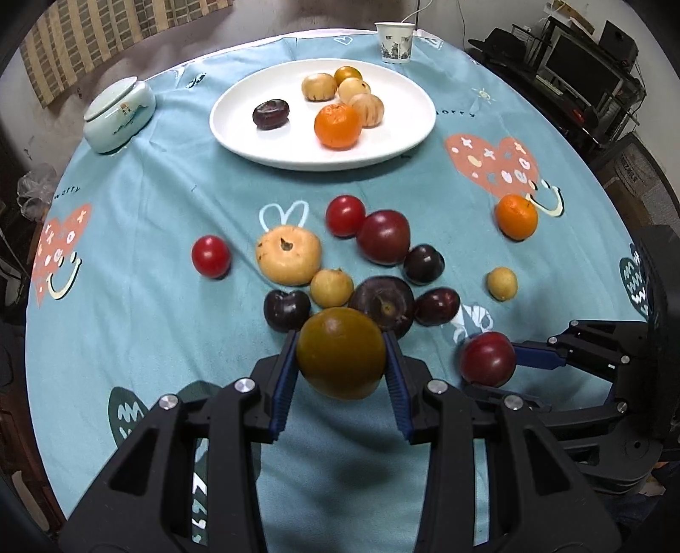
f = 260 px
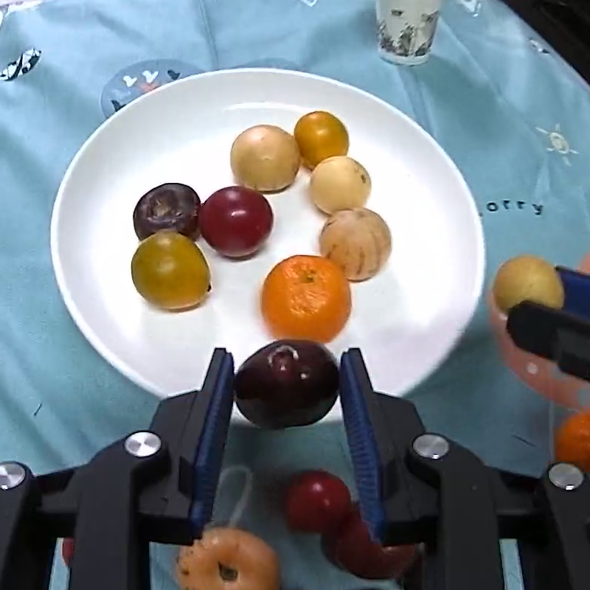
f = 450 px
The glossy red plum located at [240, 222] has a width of 0.038 m.
